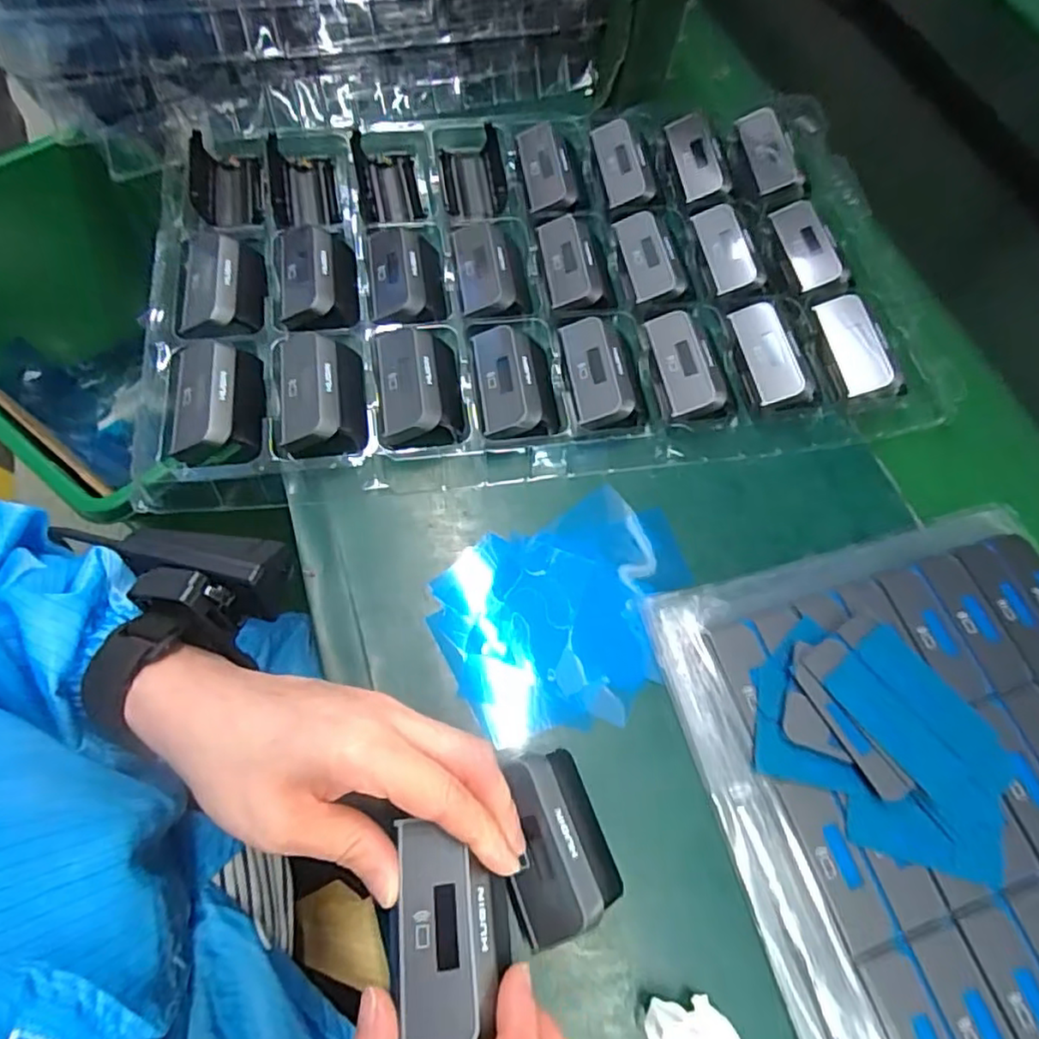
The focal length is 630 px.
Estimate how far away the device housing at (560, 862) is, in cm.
28.3
